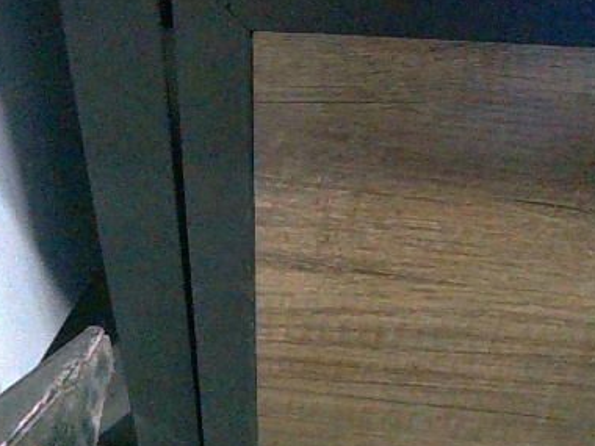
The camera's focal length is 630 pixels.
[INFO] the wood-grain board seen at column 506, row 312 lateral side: right
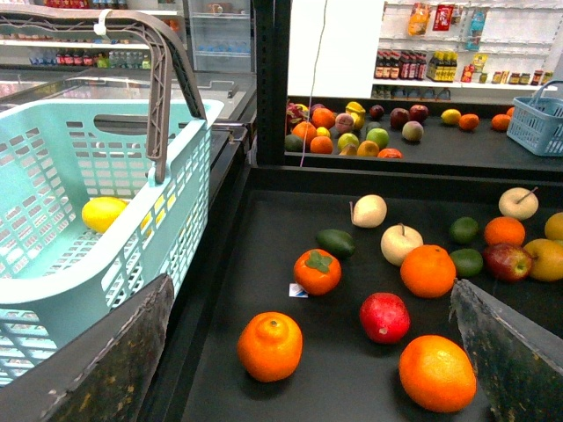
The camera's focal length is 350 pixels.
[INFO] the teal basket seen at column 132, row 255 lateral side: left
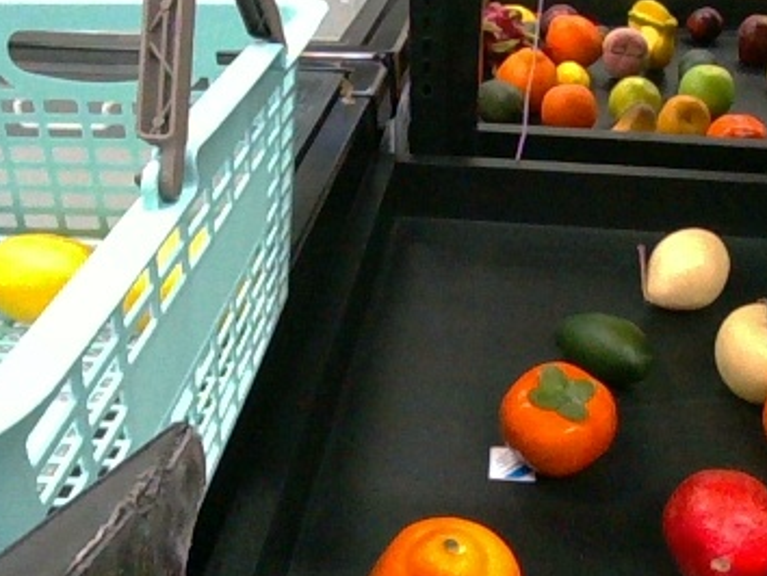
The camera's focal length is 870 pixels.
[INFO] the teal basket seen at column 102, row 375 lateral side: left
